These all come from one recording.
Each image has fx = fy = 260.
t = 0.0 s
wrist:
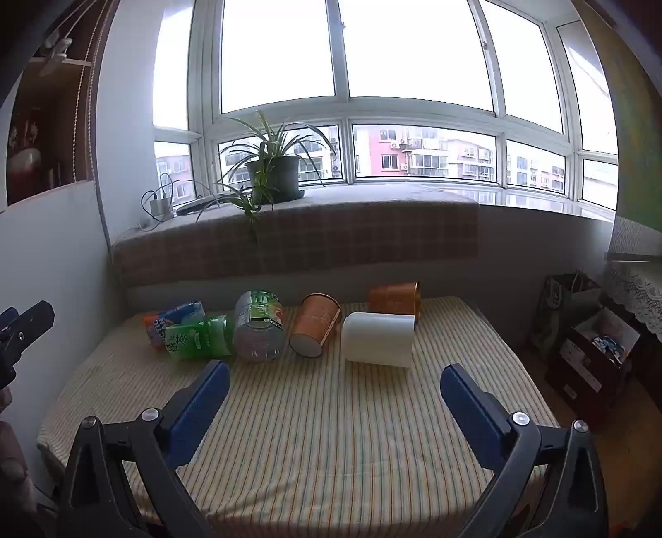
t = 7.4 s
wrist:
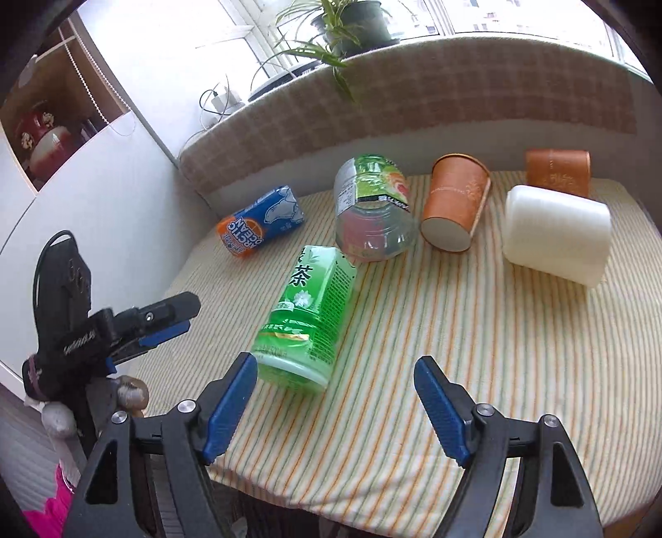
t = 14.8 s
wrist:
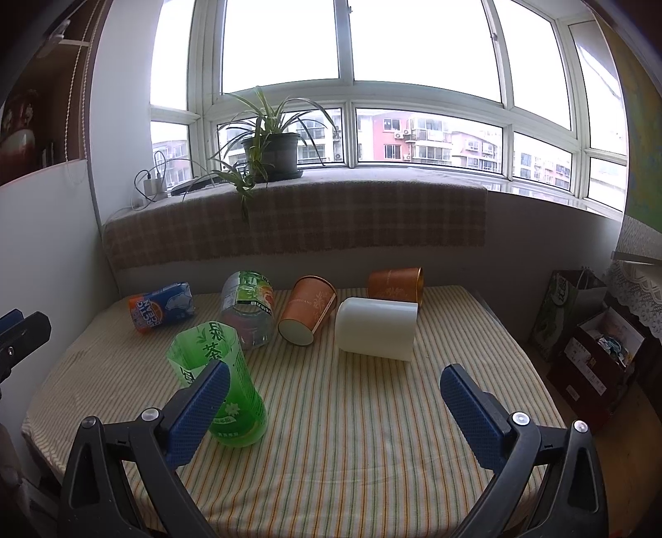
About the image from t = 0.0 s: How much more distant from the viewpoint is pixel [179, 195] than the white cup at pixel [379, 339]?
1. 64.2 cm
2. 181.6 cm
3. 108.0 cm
1
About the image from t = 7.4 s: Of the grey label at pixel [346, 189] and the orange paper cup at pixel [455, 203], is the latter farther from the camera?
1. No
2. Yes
1
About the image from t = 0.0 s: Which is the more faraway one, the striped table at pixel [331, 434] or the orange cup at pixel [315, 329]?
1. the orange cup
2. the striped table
1
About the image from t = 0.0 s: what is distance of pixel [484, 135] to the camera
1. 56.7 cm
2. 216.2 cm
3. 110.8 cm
3
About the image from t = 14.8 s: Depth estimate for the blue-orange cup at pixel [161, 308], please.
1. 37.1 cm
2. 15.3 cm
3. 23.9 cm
1
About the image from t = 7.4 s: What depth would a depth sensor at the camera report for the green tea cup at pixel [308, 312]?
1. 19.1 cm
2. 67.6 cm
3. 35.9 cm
1
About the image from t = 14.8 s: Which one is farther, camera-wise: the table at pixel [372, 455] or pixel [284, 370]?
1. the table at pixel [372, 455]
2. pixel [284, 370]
2
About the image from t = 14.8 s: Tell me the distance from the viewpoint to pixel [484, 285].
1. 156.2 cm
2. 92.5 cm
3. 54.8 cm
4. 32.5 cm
3
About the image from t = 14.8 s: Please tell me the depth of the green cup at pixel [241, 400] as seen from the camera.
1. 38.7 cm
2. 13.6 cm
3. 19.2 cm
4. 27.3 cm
3
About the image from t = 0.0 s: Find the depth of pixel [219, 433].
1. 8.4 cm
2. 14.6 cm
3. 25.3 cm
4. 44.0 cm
3
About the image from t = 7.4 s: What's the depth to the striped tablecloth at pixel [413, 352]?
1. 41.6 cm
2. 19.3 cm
2
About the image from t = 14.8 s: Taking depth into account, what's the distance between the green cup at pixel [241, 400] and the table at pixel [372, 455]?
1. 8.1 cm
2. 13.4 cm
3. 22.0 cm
2
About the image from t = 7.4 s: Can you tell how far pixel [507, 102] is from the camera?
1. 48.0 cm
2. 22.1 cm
2
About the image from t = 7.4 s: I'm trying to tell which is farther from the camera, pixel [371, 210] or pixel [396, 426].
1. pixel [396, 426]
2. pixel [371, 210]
2
